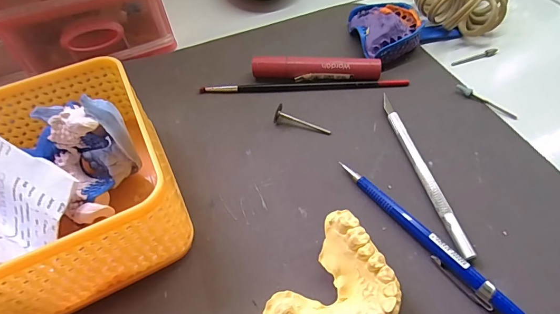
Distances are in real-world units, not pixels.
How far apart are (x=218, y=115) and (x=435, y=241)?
0.18m

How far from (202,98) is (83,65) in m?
0.09

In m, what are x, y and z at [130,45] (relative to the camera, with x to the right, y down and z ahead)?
(-0.139, -0.104, 0.337)

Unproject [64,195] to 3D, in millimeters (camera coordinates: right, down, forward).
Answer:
(-113, 20, 193)

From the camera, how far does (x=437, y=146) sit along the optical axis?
24.9 cm

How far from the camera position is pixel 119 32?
319 millimetres

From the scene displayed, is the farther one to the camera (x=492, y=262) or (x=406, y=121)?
(x=406, y=121)

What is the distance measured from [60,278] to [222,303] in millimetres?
80

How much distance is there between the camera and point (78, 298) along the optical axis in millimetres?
193

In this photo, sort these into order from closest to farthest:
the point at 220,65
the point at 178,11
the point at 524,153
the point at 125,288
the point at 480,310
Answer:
the point at 480,310
the point at 125,288
the point at 524,153
the point at 220,65
the point at 178,11

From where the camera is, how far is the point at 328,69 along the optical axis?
0.29 metres

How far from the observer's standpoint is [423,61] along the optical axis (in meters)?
0.31

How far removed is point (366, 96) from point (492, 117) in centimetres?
9.5

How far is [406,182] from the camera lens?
0.766 feet

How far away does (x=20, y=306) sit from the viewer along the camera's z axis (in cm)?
17.6

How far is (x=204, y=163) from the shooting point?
257 millimetres

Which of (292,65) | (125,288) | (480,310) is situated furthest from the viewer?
(292,65)

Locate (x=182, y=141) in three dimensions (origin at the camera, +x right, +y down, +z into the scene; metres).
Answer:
(-0.072, -0.011, 0.269)

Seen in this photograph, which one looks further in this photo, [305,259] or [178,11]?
[178,11]

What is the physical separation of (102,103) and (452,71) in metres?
0.27

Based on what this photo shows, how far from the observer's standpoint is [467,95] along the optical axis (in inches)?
10.84

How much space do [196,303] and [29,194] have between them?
108mm

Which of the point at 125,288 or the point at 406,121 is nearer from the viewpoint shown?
the point at 125,288
